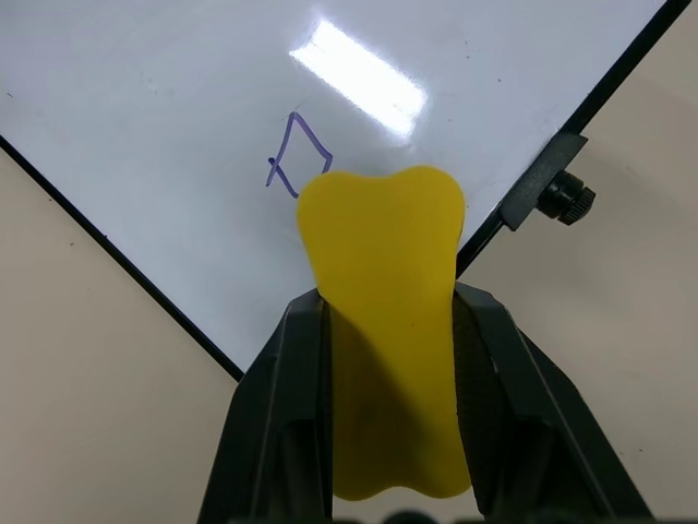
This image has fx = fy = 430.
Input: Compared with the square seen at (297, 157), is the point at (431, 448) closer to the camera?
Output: yep
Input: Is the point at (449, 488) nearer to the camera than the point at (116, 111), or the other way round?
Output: the point at (449, 488)
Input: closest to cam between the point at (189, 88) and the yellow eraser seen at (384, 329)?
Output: the yellow eraser seen at (384, 329)
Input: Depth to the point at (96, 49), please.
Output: around 181 mm
